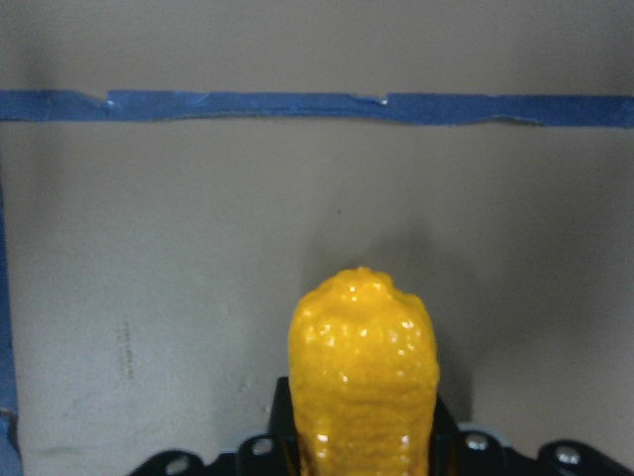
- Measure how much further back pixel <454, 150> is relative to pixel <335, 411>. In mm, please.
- Approx. 28 mm
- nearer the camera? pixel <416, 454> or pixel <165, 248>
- Pixel <416, 454>
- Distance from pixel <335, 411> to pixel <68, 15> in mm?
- Approx. 143 mm
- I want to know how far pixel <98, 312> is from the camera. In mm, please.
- Approx. 155 mm
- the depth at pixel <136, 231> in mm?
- Approx. 151 mm
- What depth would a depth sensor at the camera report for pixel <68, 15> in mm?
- Approx. 142 mm
